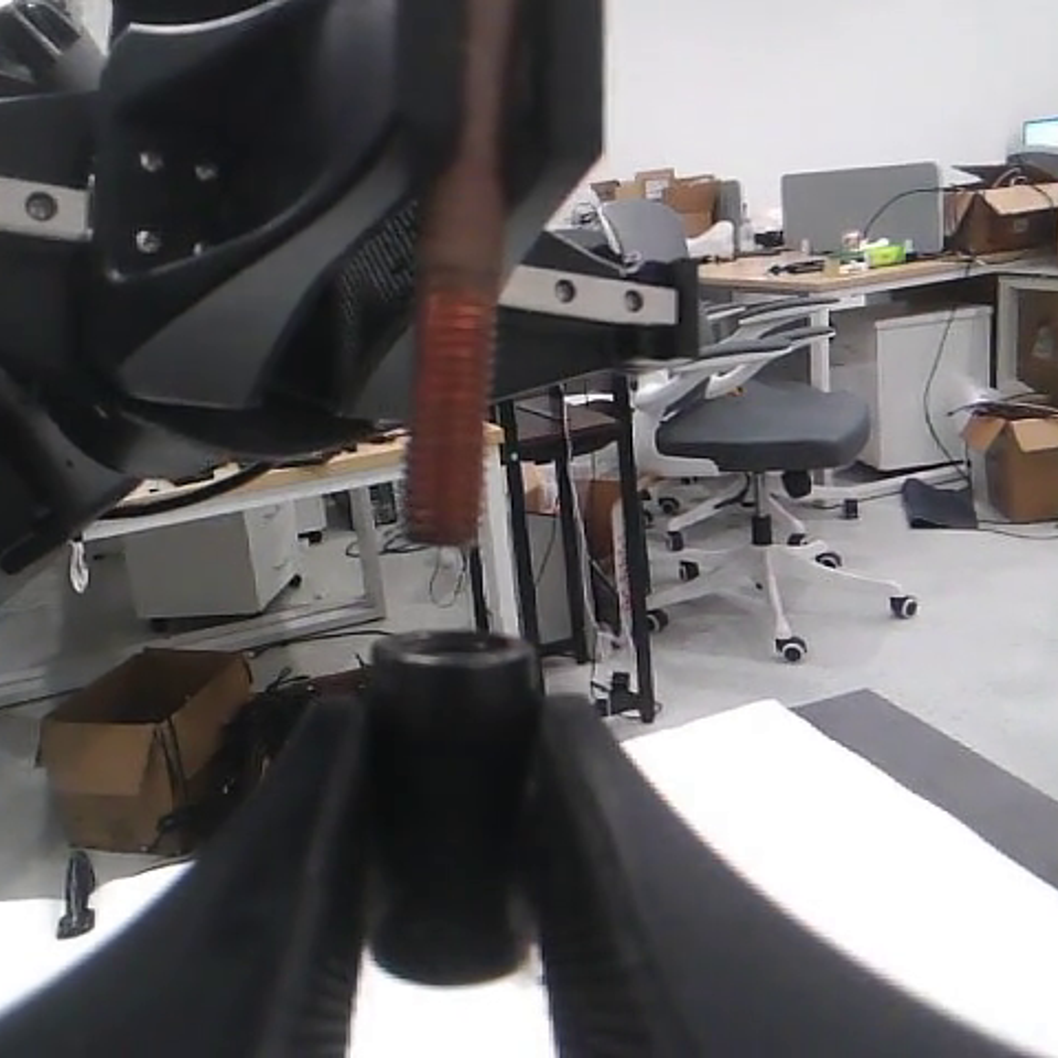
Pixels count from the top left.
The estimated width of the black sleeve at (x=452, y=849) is fifteen millimetres.
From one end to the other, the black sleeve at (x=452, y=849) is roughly thirty-four millimetres.
